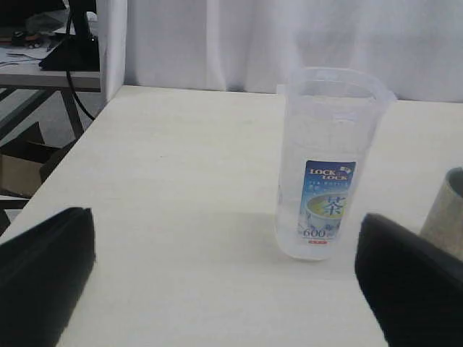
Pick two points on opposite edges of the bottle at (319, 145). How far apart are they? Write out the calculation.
Real size ≈ 17.6 cm
Opposite edges: (279, 244), (350, 70)
Size in pixels = √((350 − 279)² + (244 − 70)²) = 188 px
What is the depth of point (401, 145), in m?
0.531
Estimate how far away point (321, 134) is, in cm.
26.6
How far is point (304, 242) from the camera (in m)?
0.334
